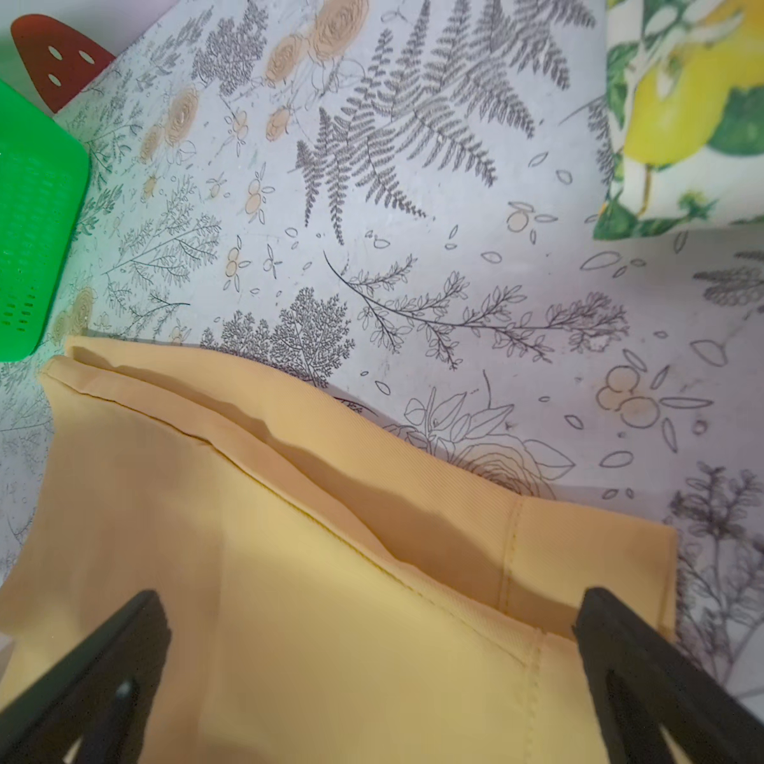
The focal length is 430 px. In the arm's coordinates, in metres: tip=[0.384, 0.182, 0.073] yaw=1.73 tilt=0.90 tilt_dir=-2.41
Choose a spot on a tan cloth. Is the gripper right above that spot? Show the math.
Tan cloth: pixel (369, 590)
Spot straight below the gripper: (472, 580)
Error right in the image ≈ -0.036 m
Error up in the image ≈ -0.005 m
Image right, in the arm's axes = (cos(yaw), sin(yaw)) = (cos(1.73), sin(1.73)) = (-0.159, 0.987)
Image up, in the arm's axes = (-sin(yaw), cos(yaw)) = (-0.987, -0.159)
Move = error right * image right + error up * image up = -0.036 * (-0.159, 0.987) + (-0.005) * (-0.987, -0.159) = (0.011, -0.035) m
Goal = tip + move = (0.384, 0.182) + (0.011, -0.035) = (0.395, 0.147) m
Distance to move = sqrt(0.011^2 + (-0.035)^2) = 0.037 m
Lined up (within 0.02 m)? 0.037 >= 0.02, so no
